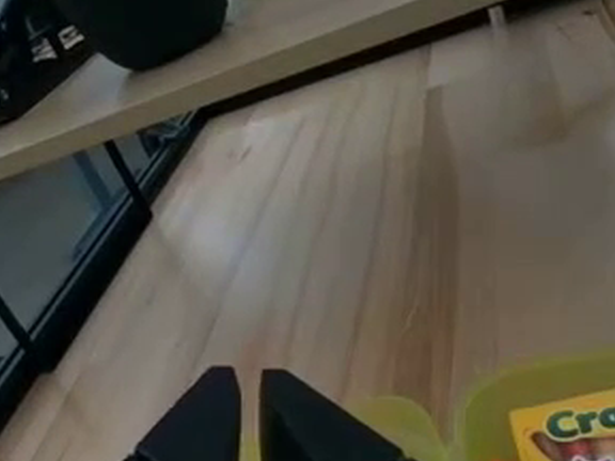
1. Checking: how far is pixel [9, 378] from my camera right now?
Somewhere near 420 mm.
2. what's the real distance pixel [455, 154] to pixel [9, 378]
About 333 mm.
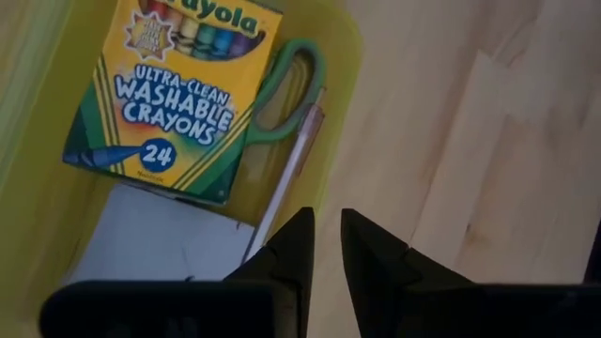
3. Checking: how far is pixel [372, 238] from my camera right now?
Somewhere near 80 mm.
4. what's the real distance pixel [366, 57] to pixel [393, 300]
About 188 mm.
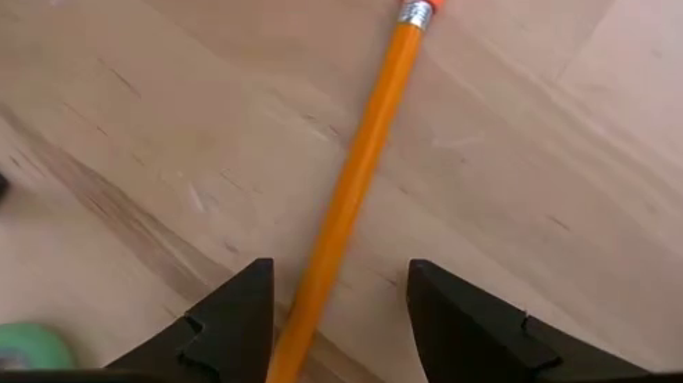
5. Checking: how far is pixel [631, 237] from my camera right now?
Somewhere near 117 mm.
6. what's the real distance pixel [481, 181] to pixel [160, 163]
About 85 mm.
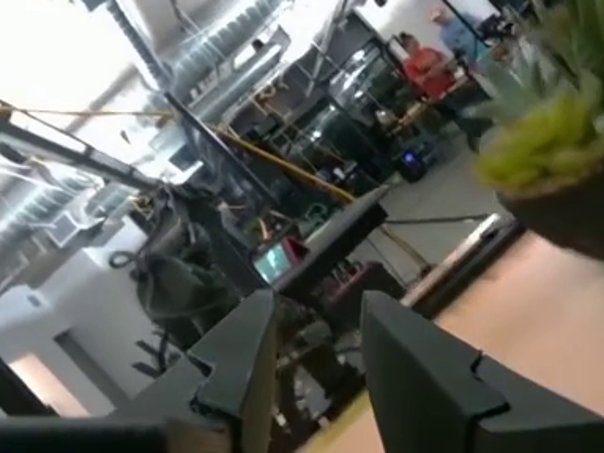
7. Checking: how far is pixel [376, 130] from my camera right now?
Somewhere near 4998 mm.
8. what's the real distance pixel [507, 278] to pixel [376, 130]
About 4809 mm.
